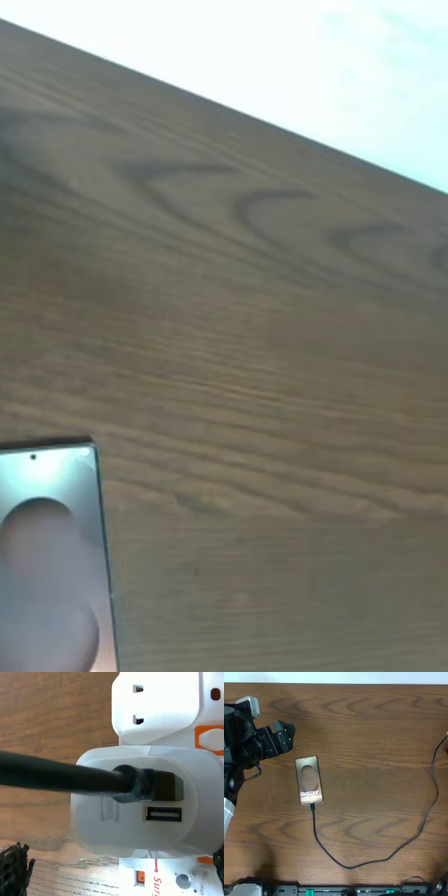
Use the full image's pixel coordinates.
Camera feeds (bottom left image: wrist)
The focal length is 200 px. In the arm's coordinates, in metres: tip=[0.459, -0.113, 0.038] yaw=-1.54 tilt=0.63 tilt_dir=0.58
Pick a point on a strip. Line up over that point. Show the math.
Strip: at (220, 709)
Going straight down, the gripper lands at: (111, 856)
Offset right in the picture ≈ 0.050 m
Offset up in the picture ≈ 0.073 m
Picture right, in the arm's axes = (cos(yaw), sin(yaw)) = (cos(-1.54), sin(-1.54)) = (0.031, -1.000)
Picture up, in the arm's axes = (-sin(yaw), cos(yaw)) = (1.000, 0.031)
Move = offset right × picture right + offset up × picture up = 0.050 × (0.031, -1.000) + 0.073 × (1.000, 0.031) = (0.075, -0.048) m
New position = tip + move = (0.459, -0.113) + (0.075, -0.048) = (0.534, -0.161) m
Length of the move = √(0.075² + (-0.048)²) = 0.089 m
Lined up to begin with (within 0.02 m)? 0.089 ≥ 0.02, so no
